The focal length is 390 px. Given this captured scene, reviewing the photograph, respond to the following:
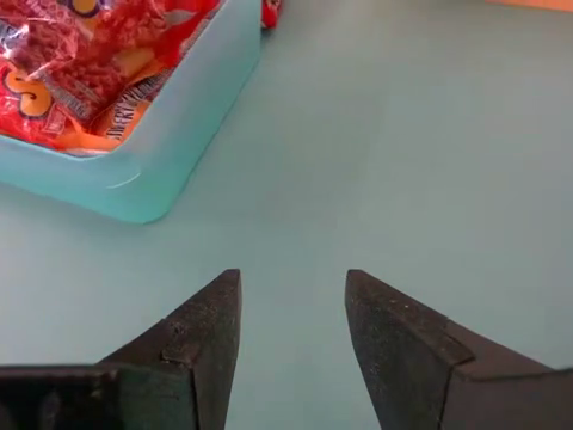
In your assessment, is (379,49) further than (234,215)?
Yes

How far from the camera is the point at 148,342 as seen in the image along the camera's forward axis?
63 mm

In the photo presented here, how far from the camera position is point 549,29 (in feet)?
0.912

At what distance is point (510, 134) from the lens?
232 mm

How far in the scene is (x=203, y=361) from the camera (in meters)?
0.064

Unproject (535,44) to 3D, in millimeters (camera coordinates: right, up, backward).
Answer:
(166, 114, -271)

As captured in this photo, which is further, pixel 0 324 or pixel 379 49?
pixel 379 49

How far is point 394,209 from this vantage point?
210 millimetres

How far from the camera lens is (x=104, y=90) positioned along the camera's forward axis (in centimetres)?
21.3

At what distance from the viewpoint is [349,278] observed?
103 millimetres

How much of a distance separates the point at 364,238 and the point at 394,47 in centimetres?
15.6

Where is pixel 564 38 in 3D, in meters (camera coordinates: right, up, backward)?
(0.185, 0.118, -0.272)

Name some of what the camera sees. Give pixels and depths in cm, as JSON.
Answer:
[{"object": "teal bin", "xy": [172, 142], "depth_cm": 19.6}]

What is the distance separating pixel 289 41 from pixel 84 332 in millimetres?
241

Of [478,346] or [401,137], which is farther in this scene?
[401,137]

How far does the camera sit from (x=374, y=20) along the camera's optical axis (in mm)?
298

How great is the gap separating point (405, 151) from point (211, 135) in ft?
0.386

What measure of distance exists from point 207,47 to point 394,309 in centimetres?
17.3
